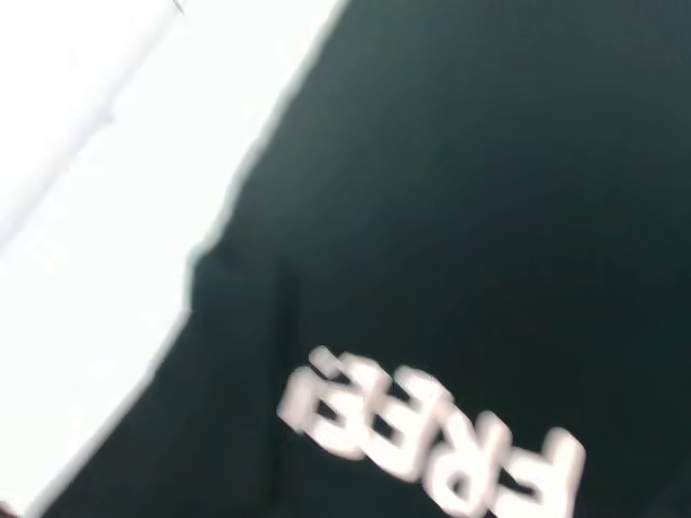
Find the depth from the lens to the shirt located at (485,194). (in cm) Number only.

42.5

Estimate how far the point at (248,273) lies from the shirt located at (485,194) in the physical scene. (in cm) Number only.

18.6

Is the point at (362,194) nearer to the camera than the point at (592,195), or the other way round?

point at (592,195)

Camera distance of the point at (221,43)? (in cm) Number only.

74.6

